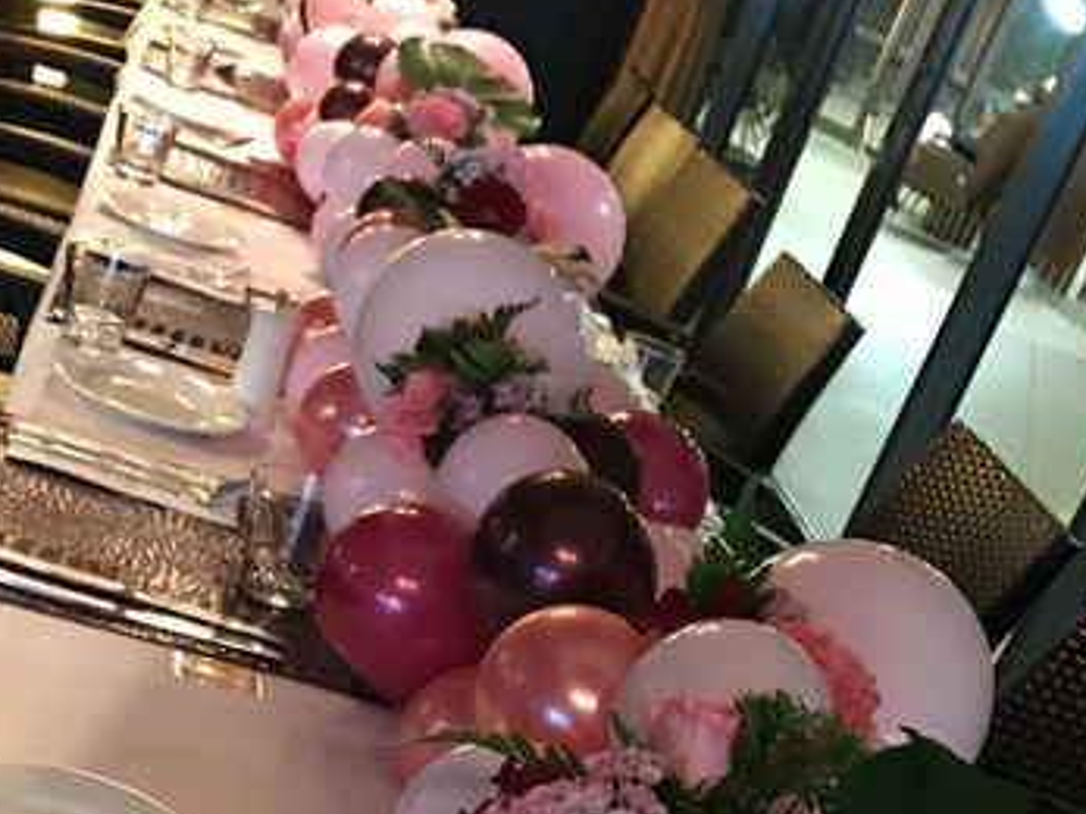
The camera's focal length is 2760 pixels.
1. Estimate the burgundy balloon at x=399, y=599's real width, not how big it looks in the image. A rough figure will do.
~11 cm
